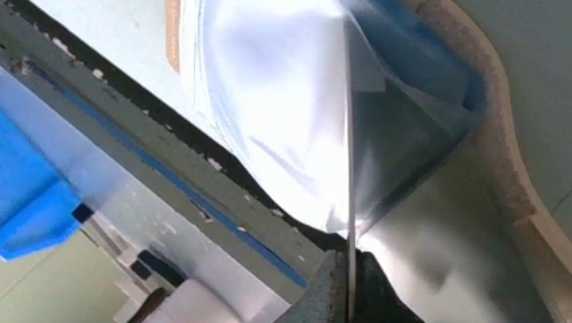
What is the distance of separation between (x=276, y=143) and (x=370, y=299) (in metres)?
0.06

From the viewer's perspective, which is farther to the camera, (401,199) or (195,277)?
(195,277)

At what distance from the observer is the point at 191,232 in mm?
399

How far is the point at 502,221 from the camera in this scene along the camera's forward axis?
0.374 ft

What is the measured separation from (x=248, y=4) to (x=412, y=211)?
6.1cm

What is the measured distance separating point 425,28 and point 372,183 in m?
0.04

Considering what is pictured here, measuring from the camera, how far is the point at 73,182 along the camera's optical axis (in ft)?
2.30

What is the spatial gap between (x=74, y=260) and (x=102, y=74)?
148.2cm

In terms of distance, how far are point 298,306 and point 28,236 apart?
702 mm

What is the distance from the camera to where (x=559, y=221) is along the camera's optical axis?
4.62 inches

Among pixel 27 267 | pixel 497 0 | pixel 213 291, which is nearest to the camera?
pixel 497 0

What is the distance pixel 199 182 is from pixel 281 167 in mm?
142

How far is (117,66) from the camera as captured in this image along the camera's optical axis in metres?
0.27

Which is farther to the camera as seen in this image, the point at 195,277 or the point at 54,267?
the point at 54,267

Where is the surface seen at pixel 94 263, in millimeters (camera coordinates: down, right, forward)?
(289, -530, 1683)

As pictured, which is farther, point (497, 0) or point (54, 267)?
point (54, 267)

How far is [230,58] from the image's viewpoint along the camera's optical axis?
0.469 feet

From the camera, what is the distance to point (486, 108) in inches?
3.93

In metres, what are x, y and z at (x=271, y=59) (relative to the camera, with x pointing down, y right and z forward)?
(-0.023, -0.003, 0.133)

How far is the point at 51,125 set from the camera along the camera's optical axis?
50.3 cm

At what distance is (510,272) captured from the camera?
12.6 centimetres

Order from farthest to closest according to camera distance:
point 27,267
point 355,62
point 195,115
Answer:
point 27,267 → point 195,115 → point 355,62

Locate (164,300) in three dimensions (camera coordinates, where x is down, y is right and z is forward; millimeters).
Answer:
(143, -121, 600)
